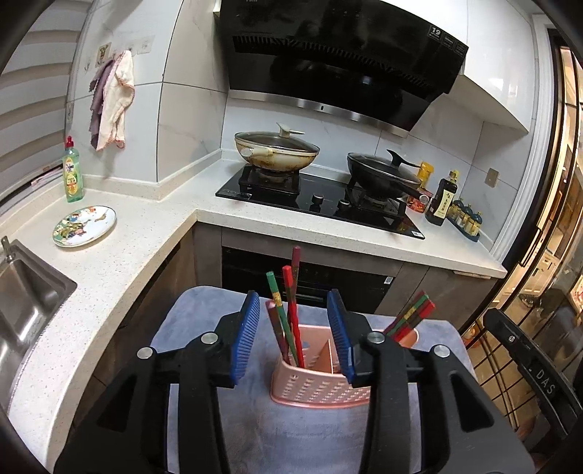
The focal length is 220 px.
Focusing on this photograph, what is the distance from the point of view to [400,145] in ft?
3.308

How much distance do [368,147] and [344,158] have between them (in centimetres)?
14.0

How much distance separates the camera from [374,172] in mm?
723

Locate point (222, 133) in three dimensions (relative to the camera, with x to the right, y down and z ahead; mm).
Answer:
(-357, -530, 1029)

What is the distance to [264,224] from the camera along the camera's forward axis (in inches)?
24.15

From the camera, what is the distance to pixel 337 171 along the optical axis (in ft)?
3.582

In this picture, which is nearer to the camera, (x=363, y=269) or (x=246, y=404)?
(x=246, y=404)

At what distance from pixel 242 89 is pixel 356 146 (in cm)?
62.2

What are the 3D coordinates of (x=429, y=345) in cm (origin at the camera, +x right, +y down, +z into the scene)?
(31.1, 24.6, 39.7)

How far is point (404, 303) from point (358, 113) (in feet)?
2.784

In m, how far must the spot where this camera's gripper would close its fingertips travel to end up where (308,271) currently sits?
0.587

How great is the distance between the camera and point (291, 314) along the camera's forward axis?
233mm

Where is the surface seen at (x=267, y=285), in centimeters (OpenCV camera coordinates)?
(-8.6, 16.6, 75.5)

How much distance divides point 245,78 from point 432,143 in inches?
39.91

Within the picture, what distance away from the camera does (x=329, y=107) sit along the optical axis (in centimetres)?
88.5

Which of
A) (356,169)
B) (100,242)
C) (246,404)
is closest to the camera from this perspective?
(246,404)

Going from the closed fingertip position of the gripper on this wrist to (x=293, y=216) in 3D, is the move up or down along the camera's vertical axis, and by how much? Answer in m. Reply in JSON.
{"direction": "up", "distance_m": 0.096}

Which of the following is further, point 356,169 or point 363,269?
point 356,169

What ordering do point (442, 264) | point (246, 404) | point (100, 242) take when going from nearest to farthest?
1. point (246, 404)
2. point (100, 242)
3. point (442, 264)

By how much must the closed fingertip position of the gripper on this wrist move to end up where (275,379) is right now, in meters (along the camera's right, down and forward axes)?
(-0.022, 0.151, 0.120)

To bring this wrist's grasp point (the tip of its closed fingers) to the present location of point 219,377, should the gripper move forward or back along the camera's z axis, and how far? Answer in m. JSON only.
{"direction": "back", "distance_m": 0.066}

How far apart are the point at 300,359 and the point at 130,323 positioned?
34.1 centimetres

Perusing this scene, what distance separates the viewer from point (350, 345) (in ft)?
0.251

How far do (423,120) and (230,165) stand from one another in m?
1.032

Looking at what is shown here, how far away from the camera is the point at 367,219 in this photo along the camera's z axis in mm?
755

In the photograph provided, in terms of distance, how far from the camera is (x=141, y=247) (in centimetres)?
40.9

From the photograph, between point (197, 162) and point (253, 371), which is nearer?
point (253, 371)
